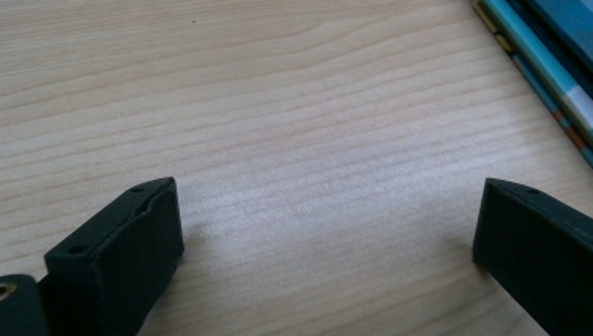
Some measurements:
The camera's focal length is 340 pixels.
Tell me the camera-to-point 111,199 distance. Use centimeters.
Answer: About 10.8 cm.
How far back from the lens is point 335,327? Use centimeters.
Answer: About 8.9 cm.
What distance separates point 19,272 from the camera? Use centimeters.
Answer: About 9.7 cm.
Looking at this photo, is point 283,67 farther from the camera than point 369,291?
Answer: Yes.
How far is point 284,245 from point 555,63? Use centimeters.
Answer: About 11.3 cm.
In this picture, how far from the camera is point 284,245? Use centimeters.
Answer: About 10.0 cm.
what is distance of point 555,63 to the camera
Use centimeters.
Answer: About 12.0 cm.
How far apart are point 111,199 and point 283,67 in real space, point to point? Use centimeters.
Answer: About 7.7 cm.
